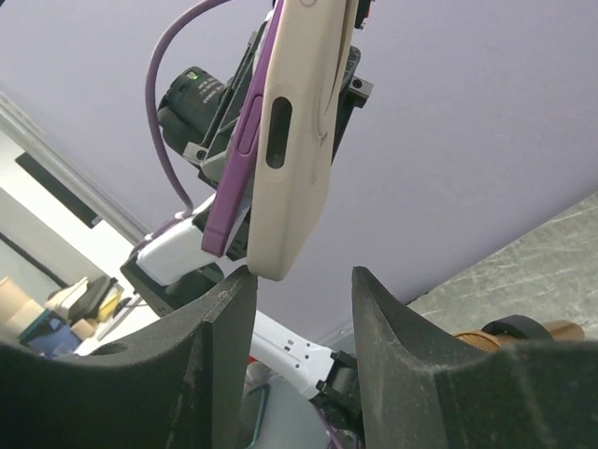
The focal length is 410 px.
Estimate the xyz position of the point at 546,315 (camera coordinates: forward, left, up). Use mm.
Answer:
(561, -354, -131)

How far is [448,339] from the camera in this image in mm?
80

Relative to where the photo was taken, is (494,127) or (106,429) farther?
(494,127)

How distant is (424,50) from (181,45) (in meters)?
0.397

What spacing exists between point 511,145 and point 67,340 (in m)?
2.861

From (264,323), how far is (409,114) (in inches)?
16.46

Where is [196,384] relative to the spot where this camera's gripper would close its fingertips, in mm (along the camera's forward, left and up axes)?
(-71, 21, -13)

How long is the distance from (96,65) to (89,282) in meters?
2.719

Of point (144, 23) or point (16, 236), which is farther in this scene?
point (16, 236)

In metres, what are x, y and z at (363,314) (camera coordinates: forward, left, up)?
(0.107, -0.017, -0.024)

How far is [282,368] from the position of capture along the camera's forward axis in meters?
0.557

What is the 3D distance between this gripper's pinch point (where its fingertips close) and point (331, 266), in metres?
0.694

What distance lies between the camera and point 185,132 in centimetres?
31.5

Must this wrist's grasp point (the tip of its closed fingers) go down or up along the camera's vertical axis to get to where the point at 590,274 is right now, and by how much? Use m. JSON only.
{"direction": "down", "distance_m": 0.054}

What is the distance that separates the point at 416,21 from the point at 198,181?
18.26 inches

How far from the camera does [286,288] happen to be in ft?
2.870

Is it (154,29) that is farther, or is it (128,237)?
(128,237)

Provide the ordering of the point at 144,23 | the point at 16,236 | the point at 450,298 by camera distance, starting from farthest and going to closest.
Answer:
the point at 16,236 > the point at 450,298 > the point at 144,23

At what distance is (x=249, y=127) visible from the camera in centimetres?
13.1

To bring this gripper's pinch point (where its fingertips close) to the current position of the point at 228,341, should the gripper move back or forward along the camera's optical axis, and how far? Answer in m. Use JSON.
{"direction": "back", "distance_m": 0.044}

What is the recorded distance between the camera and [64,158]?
786 mm

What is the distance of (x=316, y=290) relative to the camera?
86.8cm

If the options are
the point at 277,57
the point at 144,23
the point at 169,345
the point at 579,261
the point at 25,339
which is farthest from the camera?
the point at 25,339

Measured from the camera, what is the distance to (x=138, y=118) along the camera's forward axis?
0.734m

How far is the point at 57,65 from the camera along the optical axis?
2.328 ft

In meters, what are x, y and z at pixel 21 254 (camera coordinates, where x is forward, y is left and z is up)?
(3.056, 2.040, -0.224)

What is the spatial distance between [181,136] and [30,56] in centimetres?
58.0
